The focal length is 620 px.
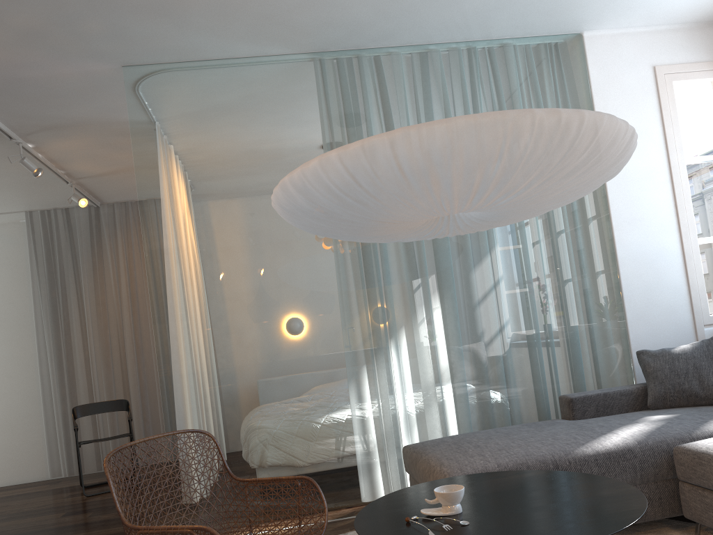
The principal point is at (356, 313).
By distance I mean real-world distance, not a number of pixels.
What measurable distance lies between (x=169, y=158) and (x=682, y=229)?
3214mm

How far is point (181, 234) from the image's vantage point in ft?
11.7

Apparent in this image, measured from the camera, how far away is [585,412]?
342 cm

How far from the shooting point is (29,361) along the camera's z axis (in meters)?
6.55

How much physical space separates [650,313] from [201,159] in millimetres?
2926

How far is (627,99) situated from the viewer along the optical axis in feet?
13.0

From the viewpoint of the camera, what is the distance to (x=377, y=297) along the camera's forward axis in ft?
12.1

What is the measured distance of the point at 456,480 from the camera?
221 cm

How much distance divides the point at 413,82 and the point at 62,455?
4978 mm

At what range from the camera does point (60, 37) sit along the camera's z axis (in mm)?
3213

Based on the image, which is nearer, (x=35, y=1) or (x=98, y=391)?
(x=35, y=1)

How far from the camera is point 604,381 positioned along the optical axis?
3.83 meters

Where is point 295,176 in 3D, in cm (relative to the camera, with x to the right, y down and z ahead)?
(-21, -48, 216)

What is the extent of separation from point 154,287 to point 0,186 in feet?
9.57

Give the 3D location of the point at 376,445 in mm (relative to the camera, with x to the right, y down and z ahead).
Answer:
(117, 777, 3635)

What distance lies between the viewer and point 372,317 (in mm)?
3681

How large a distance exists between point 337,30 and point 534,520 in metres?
2.93

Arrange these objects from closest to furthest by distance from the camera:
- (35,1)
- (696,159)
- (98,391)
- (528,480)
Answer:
(528,480) < (35,1) < (696,159) < (98,391)

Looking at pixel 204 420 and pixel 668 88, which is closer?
pixel 204 420

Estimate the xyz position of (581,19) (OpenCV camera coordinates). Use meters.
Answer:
(1.38, -1.80, 3.78)

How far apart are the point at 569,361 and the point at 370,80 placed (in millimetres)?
2120

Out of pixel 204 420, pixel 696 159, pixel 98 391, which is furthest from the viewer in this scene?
pixel 98 391
